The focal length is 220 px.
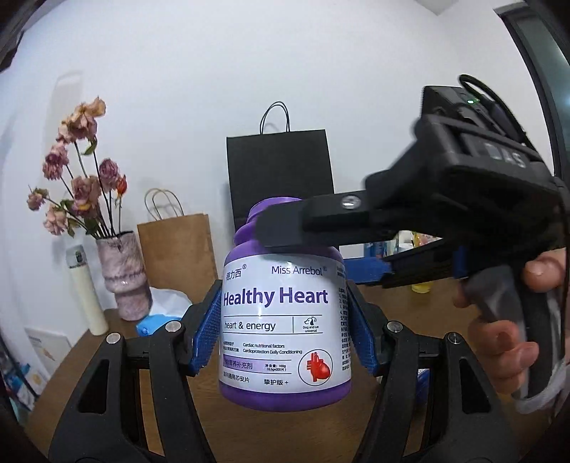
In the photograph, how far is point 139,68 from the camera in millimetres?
463

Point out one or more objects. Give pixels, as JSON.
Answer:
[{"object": "wooden table", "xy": [153, 409]}, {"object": "cream flask", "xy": [85, 288]}]

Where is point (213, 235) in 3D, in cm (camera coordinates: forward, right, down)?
(60.9, -20.1, 2.7)

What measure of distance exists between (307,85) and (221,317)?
73.8 centimetres

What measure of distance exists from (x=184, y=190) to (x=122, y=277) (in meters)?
0.296

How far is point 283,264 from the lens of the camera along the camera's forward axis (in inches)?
3.32

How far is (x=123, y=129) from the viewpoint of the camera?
488 mm

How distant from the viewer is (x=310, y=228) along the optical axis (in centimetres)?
7.9

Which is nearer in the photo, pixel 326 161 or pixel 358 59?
pixel 326 161

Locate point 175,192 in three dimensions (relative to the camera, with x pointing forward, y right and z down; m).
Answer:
(0.564, -0.306, -0.097)

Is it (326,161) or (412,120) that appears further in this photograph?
(412,120)

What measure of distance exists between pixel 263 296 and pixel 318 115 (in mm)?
691

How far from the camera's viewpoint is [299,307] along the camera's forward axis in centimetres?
7.6

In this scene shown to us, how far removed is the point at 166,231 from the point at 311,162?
1.352 ft

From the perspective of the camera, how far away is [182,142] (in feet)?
1.802

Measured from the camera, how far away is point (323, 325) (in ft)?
0.249

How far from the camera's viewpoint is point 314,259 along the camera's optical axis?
0.287ft
